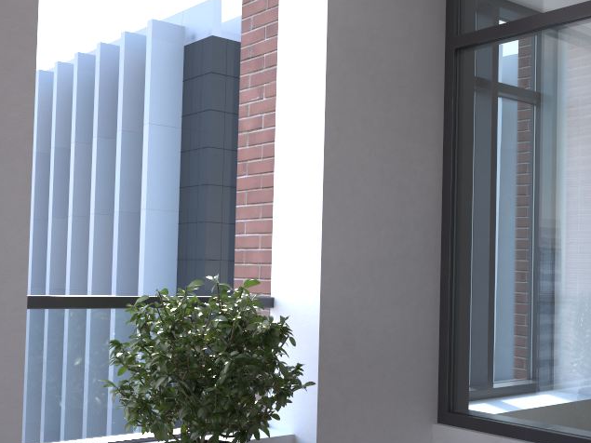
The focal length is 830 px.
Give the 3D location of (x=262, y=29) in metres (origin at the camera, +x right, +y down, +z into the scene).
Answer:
(-0.16, -0.93, 4.03)

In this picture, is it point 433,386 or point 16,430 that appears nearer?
point 16,430

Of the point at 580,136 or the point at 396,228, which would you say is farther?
the point at 396,228

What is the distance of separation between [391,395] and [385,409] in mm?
75

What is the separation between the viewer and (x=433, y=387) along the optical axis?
4.02 metres

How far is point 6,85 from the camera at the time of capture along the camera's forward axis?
2739mm

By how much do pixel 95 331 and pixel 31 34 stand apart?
3.85 feet

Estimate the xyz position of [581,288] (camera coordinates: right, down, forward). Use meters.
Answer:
(1.22, 0.28, 3.51)

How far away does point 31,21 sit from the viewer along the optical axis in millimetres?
2802

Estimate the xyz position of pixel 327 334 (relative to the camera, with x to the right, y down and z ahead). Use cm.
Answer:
(14, 49, 360)

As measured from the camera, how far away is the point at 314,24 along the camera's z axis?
373 centimetres

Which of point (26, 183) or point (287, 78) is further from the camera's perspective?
point (287, 78)

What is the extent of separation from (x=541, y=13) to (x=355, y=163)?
3.49ft

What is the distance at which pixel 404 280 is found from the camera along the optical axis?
12.9ft

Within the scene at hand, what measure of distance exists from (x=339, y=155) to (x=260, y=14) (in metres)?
0.89

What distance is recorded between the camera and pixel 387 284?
384 cm

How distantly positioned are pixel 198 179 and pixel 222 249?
5.86m

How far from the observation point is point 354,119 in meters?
3.74

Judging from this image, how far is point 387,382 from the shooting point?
3.82 meters

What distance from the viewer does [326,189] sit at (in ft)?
11.9

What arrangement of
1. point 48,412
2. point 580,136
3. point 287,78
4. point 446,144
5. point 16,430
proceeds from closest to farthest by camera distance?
point 16,430
point 48,412
point 580,136
point 287,78
point 446,144

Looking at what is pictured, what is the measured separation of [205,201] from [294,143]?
60424 mm

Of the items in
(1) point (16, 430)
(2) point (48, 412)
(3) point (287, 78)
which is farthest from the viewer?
(3) point (287, 78)
